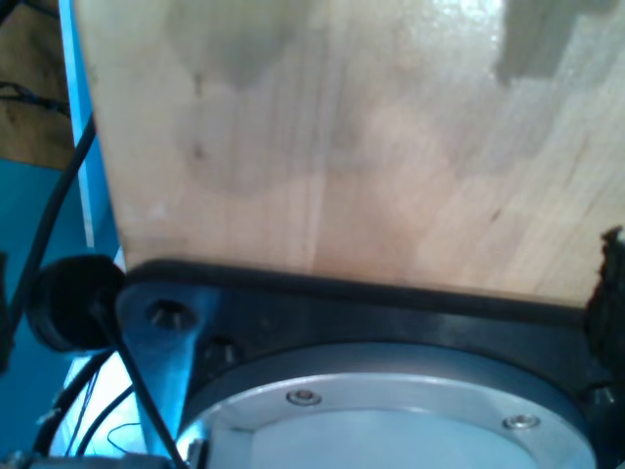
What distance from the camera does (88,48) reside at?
3.88 inches

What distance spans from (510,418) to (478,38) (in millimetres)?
96

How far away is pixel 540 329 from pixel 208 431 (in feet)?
0.282

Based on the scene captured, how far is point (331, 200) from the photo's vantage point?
0.119 metres

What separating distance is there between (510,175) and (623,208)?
0.024 m

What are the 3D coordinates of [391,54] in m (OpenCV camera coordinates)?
(0.013, -0.029, 0.096)

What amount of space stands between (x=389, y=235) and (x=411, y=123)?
0.093ft

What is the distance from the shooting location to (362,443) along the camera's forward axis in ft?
0.450

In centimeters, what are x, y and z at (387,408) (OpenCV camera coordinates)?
(1.8, 4.1, 14.3)

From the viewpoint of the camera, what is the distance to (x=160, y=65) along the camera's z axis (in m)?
0.100

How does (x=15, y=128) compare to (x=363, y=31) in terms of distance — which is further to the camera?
(x=15, y=128)

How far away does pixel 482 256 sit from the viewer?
0.418 feet

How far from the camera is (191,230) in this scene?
128 millimetres

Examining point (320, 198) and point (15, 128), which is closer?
point (320, 198)

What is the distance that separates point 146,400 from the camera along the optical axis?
0.145 m

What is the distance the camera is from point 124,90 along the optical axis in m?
0.104

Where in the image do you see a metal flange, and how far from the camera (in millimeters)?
(391,409), 143 millimeters
